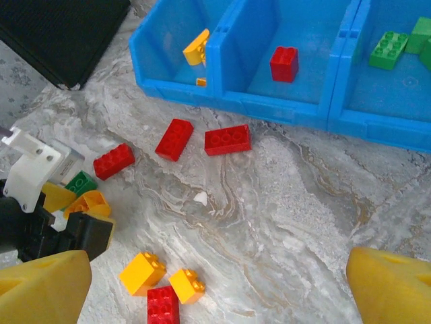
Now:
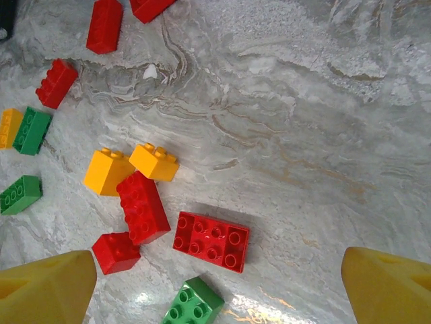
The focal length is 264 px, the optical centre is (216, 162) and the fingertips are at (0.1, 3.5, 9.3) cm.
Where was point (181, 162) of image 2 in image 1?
[206, 291]
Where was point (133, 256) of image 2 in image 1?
out of view
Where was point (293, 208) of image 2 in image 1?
out of view
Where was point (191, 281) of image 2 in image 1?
out of view
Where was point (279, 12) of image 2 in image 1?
[316, 209]
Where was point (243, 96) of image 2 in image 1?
[272, 261]
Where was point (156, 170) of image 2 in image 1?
[190, 298]
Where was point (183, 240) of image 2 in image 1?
out of view
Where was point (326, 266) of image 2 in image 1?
out of view
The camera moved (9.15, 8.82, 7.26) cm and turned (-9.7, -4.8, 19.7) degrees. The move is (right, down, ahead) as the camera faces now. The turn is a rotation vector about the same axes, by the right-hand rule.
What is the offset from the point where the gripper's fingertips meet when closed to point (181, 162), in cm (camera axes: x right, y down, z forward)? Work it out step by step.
In image 1: (206, 291)
Lens distortion: small
Corrected for the turn = (206, 291) rotated by (9.7, 4.8, -19.7) degrees = (262, 233)
Parallax in x = 262 - 181 = 81 px
Pixels from centre = 262 - 216 = 46 px
Depth = (focal length * move right - pixels from centre * move ahead) / parallax = (264 * 9.15 - 46 * 7.26) / 81 = (2415.6 - 333.96) / 81 = 2081.64 / 81 = 25.7 cm
Right of the camera = (x - centre x) * depth / focal length = (181 - 216) * 25.7 / 264 = -3.4 cm
Down from the camera = (y - centre y) * depth / focal length = (162 - 162) * 25.7 / 264 = 0.0 cm
From the fingertips = (right, down, depth) - fingertips = (-3.4, 0.0, 25.7) - (0.1, 3.5, 9.3) = (-3.5, -3.5, 16.4) cm
Between the fingers? no
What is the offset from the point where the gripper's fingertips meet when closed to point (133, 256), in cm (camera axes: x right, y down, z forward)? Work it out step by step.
In image 1: out of view, so can't triangulate
Estimated depth ≈ 24.9 cm
Right of the camera = (x - centre x) * depth / focal length = (133 - 216) * 24.9 / 264 = -7.8 cm
Down from the camera = (y - centre y) * depth / focal length = (256 - 162) * 24.9 / 264 = 8.9 cm
From the fingertips = (right, down, depth) - fingertips = (-7.8, 8.9, 24.9) - (0.1, 3.5, 9.3) = (-7.9, 5.4, 15.6) cm
Between the fingers? no
